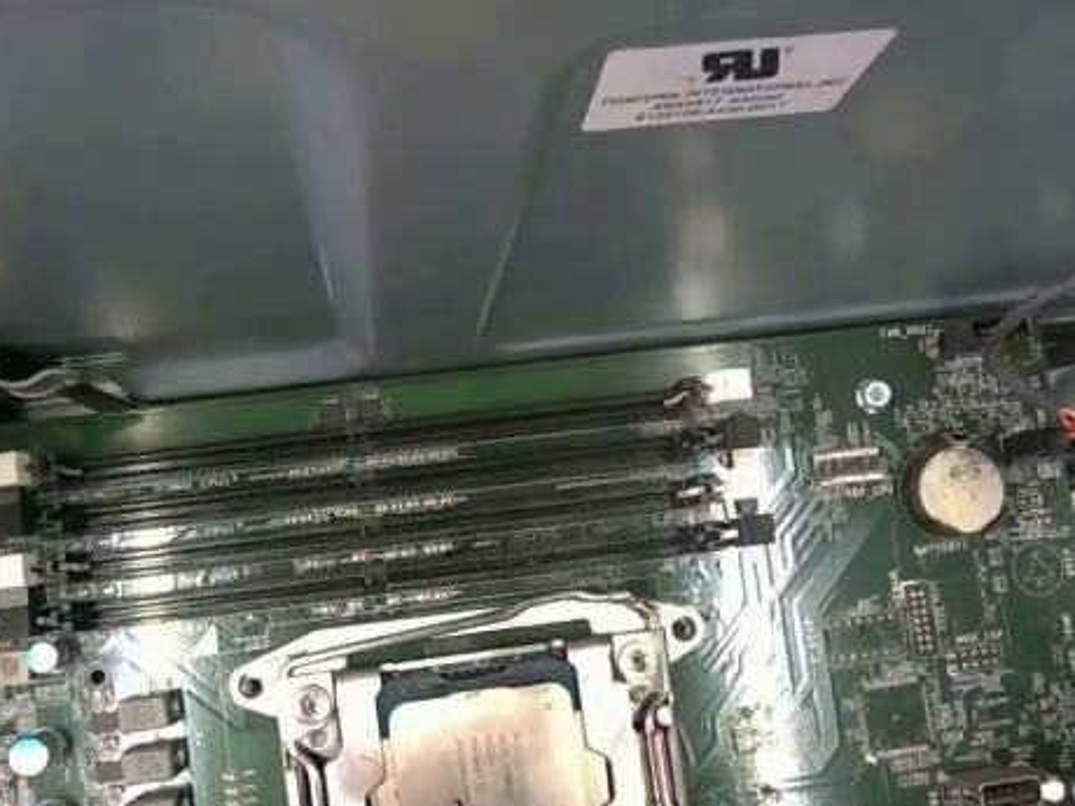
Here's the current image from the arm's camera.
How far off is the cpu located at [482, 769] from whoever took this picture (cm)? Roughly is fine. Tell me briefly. The camera is 19 cm from the cpu located at [482, 769].
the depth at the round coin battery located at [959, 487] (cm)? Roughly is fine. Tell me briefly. Close to 21 cm.
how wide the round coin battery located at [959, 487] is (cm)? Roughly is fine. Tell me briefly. It's about 2 cm across.
